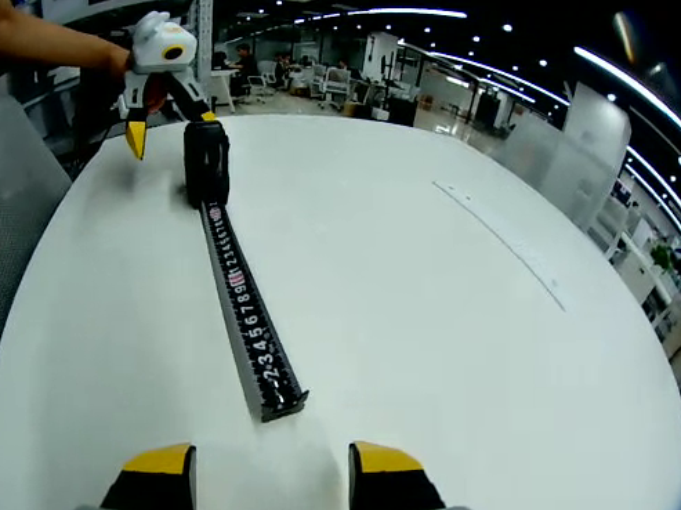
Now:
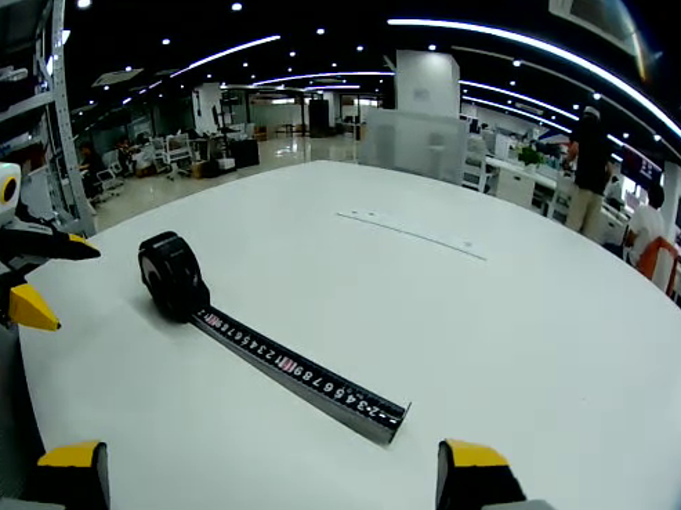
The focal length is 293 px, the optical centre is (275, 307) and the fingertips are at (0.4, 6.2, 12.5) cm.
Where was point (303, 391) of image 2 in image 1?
[227, 309]
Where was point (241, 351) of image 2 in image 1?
[212, 248]
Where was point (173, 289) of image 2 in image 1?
[198, 169]
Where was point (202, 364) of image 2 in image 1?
[176, 245]
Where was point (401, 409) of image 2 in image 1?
[298, 392]
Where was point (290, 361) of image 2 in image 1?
[241, 276]
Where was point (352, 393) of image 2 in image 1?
[267, 340]
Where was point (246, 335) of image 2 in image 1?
[228, 236]
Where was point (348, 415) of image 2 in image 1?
[243, 361]
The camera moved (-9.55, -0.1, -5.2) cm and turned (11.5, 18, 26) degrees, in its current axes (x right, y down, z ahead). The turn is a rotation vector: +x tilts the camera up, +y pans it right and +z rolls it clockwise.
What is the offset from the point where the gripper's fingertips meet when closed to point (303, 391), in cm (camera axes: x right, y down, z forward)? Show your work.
In image 1: (227, 309)
Lens distortion: small
Corrected for the turn = (227, 309) rotated by (-11.5, -18, -26) degrees = (145, 417)
Shift in x = 145 - 303 = -158 px
Pixels from centre = 145 - 275 = -130 px
Depth = (focal length * move right - pixels from centre * move ahead) / shift = (293 * (-9.55) - (-130) * (-5.2)) / (-158) = (-2798.15 - 676) / (-158) = -3474.15 / (-158) = 22.0 cm
Right of the camera ≈ 2.1 cm
Down from the camera ≈ 6.5 cm
Offset = (right, down, depth) - fingertips = (2.1, 6.5, 22.0) - (0.4, 6.2, 12.5) = (1.7, 0.3, 9.5) cm
Between the fingers? no
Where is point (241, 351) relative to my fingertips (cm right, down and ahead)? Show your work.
In image 1: (212, 248)
Lens distortion: small
Corrected for the turn = (212, 248) rotated by (-11.5, -18, -26) degrees = (100, 362)
Shift in x = 100 - 241 = -141 px
Pixels from centre = 100 - 275 = -175 px
Depth = (focal length * move right - pixels from centre * move ahead) / shift = (293 * (-9.55) - (-175) * (-5.2)) / (-141) = (-2798.15 - 910) / (-141) = -3708.15 / (-141) = 26.3 cm
Right of the camera ≈ -3.2 cm
Down from the camera ≈ 4.0 cm
Offset = (right, down, depth) - fingertips = (-3.2, 4.0, 26.3) - (0.4, 6.2, 12.5) = (-3.6, -2.2, 13.8) cm
Between the fingers? no
